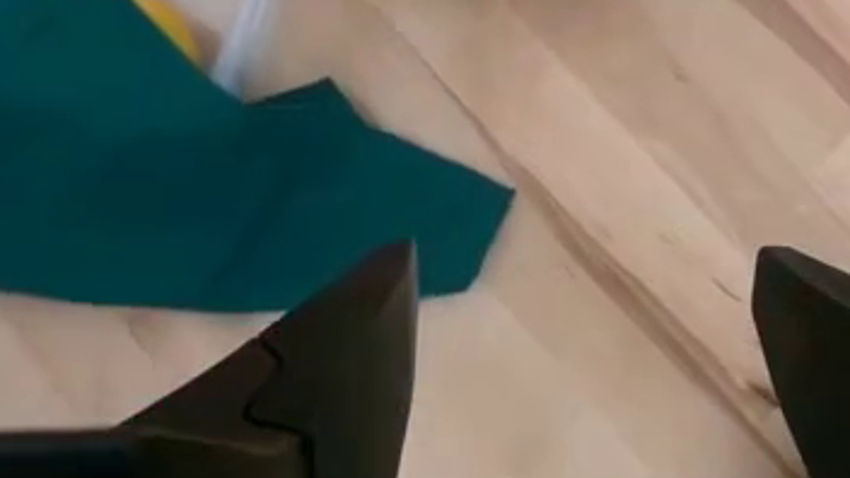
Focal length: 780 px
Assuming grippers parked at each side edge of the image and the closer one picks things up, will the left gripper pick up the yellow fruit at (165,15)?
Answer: Yes
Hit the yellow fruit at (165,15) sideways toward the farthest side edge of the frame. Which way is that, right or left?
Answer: Right
